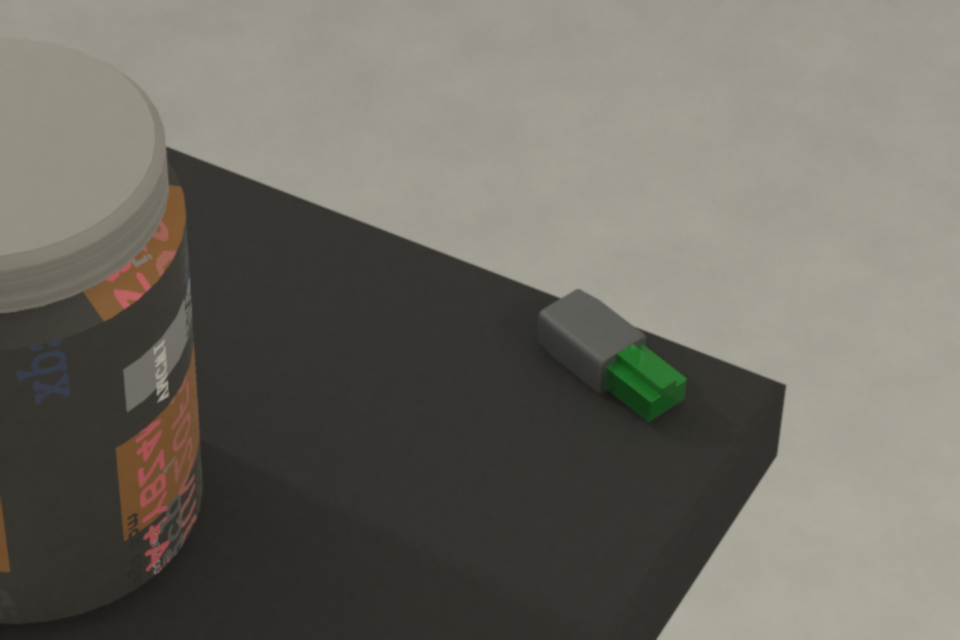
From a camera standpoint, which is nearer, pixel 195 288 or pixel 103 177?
pixel 103 177

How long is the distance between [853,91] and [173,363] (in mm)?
1472

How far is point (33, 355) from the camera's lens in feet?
1.898

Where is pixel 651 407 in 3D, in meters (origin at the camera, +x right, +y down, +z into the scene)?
(0.039, 0.020, 0.680)

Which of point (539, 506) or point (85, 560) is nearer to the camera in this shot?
point (85, 560)

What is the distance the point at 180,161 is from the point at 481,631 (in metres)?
0.169

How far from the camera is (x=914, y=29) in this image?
2090 mm

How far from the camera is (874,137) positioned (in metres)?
2.005

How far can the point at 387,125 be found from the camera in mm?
2003

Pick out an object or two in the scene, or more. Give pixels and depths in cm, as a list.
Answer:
- plug (608, 354): 68.5 cm

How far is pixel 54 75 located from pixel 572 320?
0.485ft

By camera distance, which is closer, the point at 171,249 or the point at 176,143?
the point at 171,249

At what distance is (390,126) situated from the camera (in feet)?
6.569

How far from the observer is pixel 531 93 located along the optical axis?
79.94 inches

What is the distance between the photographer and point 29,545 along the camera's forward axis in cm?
61.5

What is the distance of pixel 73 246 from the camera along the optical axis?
0.570m

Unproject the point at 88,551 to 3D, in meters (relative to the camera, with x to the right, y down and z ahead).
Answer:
(-0.081, 0.048, 0.622)

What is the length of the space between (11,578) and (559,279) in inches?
50.70
